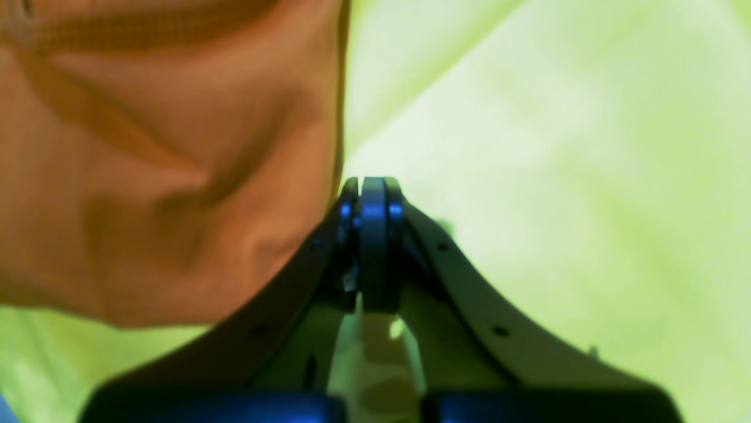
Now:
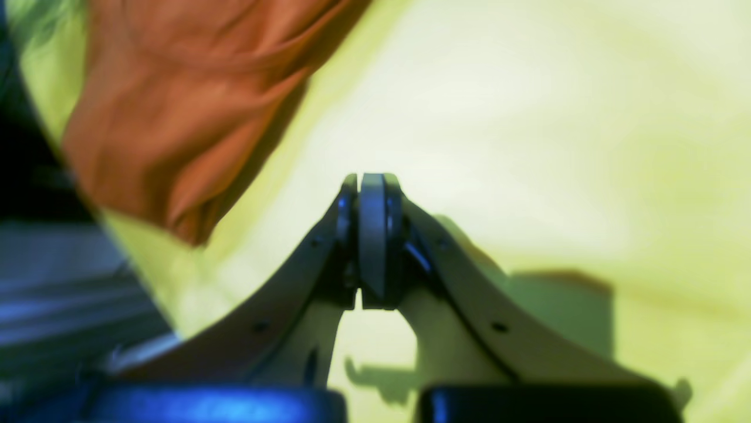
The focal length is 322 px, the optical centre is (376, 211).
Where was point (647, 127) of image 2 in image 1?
[664, 327]
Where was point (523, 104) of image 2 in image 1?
[552, 272]
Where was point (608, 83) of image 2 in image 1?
[641, 270]
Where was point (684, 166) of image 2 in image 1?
[685, 372]
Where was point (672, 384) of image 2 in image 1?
out of view
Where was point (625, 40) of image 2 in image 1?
[669, 228]
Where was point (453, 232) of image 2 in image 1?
hidden
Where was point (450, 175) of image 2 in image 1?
hidden
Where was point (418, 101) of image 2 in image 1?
hidden
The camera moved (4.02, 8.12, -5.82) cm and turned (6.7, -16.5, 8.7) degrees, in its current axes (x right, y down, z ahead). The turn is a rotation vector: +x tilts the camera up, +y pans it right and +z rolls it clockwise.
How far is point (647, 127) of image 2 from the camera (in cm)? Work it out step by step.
Same point in image 1: (664, 327)
Lens distortion: small
Corrected for the turn = (664, 327) rotated by (-6.7, 16.5, -8.7) degrees = (956, 357)
Disparity in x = 956 − 647 = 309 px
Pixels from centre = 956 − 376 = 580 px
Depth = (focal length × move right − pixels from centre × move ahead) ÷ disparity = (322 × 4.02 − 580 × (-5.82)) ÷ 309 = (1294.44 − (-3375.6)) ÷ 309 = 4670.04 ÷ 309 = 15.1 cm
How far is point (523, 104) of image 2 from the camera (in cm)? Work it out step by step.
Same point in image 1: (552, 272)
Lens distortion: small
Corrected for the turn = (552, 272) rotated by (-6.7, 16.5, -8.7) degrees = (722, 289)
Disparity in x = 722 − 523 = 199 px
Pixels from centre = 722 − 376 = 346 px
Depth = (focal length × move right − pixels from centre × move ahead) ÷ disparity = (322 × 4.02 − 346 × (-5.82)) ÷ 199 = (1294.44 − (-2013.72)) ÷ 199 = 3308.16 ÷ 199 = 16.6 cm
